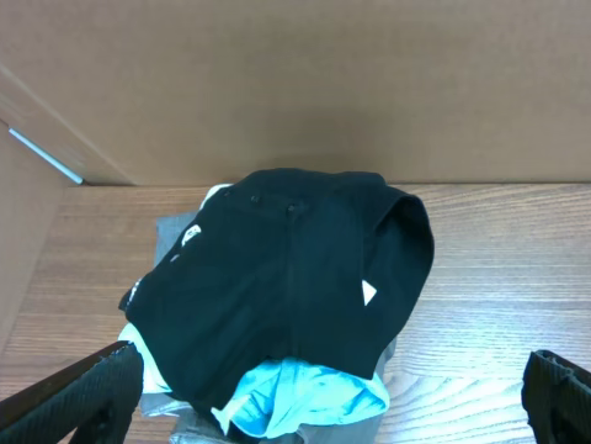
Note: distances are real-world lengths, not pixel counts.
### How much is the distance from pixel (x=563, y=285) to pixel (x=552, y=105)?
21.8 centimetres

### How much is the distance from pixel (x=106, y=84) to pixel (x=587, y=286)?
58.7 centimetres

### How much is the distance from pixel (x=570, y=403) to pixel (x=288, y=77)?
36.7 centimetres

